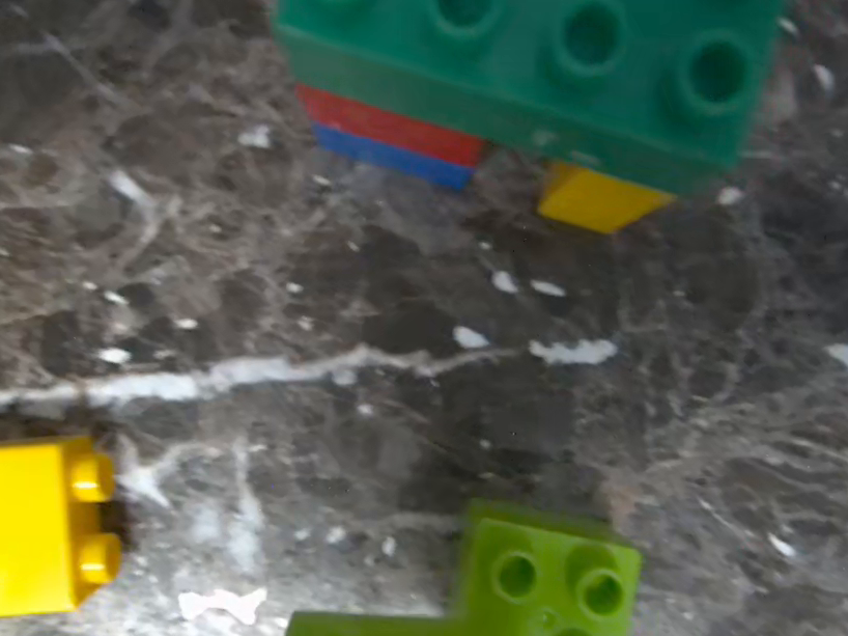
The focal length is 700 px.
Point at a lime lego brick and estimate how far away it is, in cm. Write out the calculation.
Location: (549, 570)
Opposite edges: (458, 591), (630, 625)
Size in the image = √((630 - 458)² + (625 - 591)²) = 175 px
Physical size ≈ 3.3 cm
Depth = focal length · physical size / size in the image = 700 · 3.3 / 175 = 13.2 cm
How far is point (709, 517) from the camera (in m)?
0.15
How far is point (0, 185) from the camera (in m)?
0.15
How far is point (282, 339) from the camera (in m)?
0.15
